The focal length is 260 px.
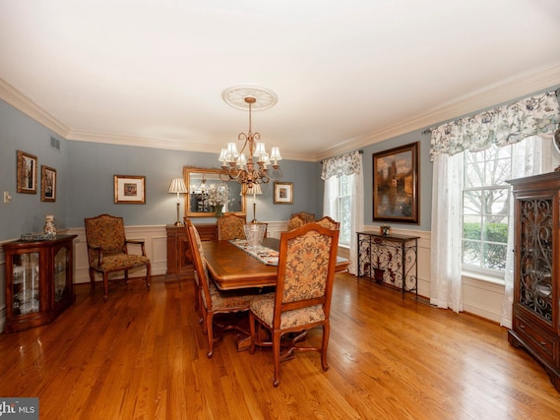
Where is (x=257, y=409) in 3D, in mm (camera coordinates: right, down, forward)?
(-133, 1193, 1568)

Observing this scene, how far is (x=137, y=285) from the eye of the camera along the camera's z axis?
412 centimetres

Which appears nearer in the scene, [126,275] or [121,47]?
[121,47]

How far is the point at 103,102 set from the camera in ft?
9.76

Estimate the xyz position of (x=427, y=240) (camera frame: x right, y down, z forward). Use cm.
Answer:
(193, 40, 338)

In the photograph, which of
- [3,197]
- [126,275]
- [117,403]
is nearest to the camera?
[117,403]

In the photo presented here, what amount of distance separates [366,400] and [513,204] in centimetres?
214

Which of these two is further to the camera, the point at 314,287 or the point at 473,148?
the point at 473,148

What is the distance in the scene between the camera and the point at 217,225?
4.38m

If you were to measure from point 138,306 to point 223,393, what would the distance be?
6.73 feet

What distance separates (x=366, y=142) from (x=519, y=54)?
2365 mm

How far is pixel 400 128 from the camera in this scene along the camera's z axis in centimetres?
368

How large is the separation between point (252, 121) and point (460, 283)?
10.6ft

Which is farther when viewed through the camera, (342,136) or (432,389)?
(342,136)

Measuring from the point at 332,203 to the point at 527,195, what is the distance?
133 inches

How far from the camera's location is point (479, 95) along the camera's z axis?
270 centimetres

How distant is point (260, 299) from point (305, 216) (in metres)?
3.48

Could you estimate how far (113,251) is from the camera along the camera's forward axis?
405cm

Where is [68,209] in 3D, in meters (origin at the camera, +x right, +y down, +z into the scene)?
(-3.29, -0.02, 4.15)

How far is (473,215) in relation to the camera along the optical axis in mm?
2946

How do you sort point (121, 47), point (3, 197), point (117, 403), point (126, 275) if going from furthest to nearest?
point (126, 275), point (3, 197), point (121, 47), point (117, 403)

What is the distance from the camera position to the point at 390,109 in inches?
124

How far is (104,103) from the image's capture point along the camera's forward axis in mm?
3005
